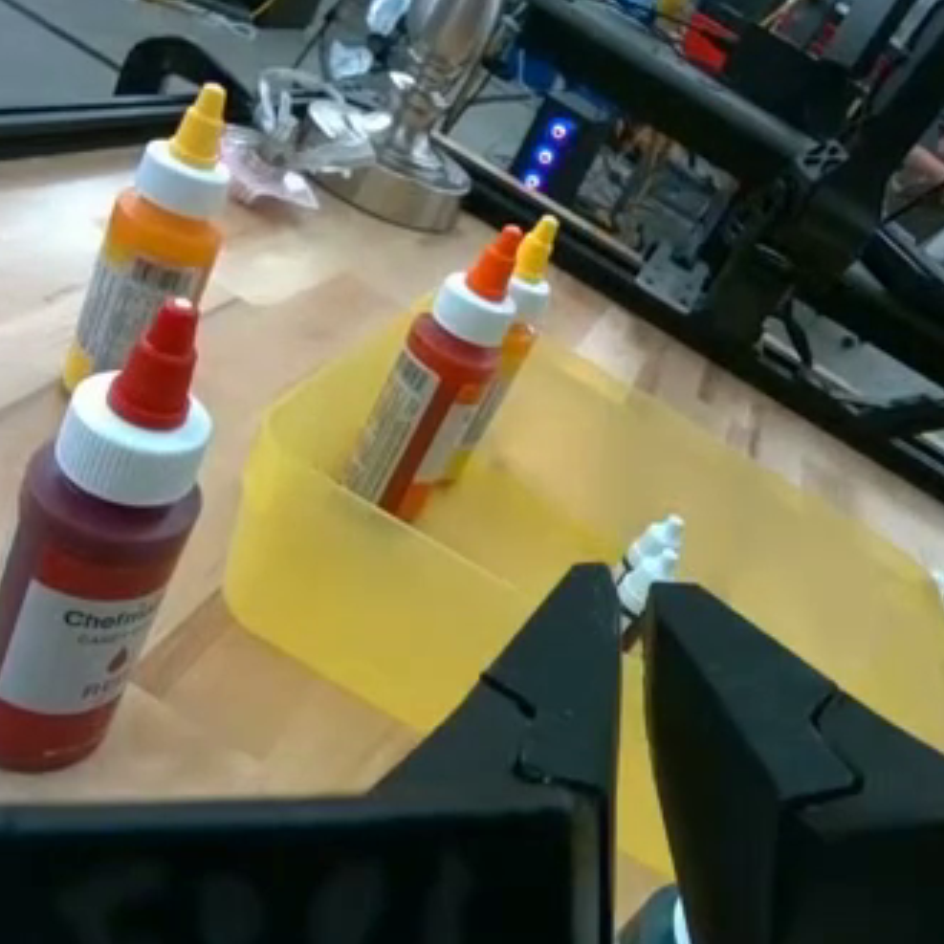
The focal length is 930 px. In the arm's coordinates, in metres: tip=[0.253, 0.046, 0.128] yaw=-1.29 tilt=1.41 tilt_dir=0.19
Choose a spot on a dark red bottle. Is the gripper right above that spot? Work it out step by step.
Dark red bottle: pixel (90, 566)
Where the gripper would land: below the image
Offset right in the image: about -0.074 m
Offset up in the image: about 0.069 m
Image right, in the arm's axes = (cos(yaw), sin(yaw)) = (cos(-1.29), sin(-1.29)) = (0.277, -0.961)
Image up, in the arm's axes = (-sin(yaw), cos(yaw)) = (0.961, 0.277)
Move = offset right * image right + offset up * image up = -0.074 * (0.277, -0.961) + 0.069 * (0.961, 0.277) = (0.046, 0.090) m
Target = tip + move = (0.253, 0.046) + (0.046, 0.090) = (0.299, 0.136) m
Distance to move = sqrt(0.046^2 + 0.090^2) = 0.101 m
Lined up (within 0.02 m)? 0.101 >= 0.02, so no
